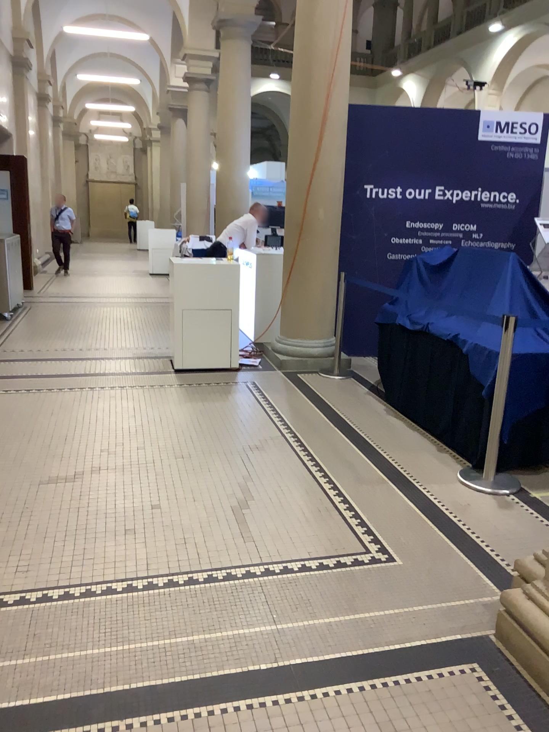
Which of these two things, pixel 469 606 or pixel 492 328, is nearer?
pixel 469 606

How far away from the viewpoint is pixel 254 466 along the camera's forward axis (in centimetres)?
352

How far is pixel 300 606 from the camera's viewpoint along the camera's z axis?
2.29 m

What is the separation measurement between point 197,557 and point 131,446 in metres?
1.30

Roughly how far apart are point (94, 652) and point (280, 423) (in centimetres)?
234

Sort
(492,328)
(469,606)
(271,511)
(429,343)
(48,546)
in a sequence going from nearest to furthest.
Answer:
(469,606), (48,546), (271,511), (492,328), (429,343)

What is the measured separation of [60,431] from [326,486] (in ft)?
5.85

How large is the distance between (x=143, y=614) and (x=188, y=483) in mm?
1090

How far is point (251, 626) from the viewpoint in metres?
2.17

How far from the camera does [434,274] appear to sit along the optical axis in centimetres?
455

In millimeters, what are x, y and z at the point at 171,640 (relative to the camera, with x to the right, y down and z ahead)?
(-348, 965, 2080)

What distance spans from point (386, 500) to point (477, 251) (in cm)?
202

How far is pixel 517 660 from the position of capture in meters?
2.02

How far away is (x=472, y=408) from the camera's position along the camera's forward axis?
3693mm

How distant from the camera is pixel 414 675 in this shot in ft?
6.46

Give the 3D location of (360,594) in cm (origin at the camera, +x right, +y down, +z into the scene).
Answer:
(34, 92, 238)

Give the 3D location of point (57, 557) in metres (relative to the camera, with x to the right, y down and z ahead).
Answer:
(-0.90, 0.83, 2.55)

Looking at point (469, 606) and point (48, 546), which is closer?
point (469, 606)

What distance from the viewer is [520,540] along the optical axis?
2791 mm

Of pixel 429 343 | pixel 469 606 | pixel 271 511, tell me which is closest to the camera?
pixel 469 606

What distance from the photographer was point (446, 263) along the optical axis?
4.46 meters

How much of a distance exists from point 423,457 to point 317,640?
182 cm

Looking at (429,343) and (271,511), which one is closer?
(271,511)
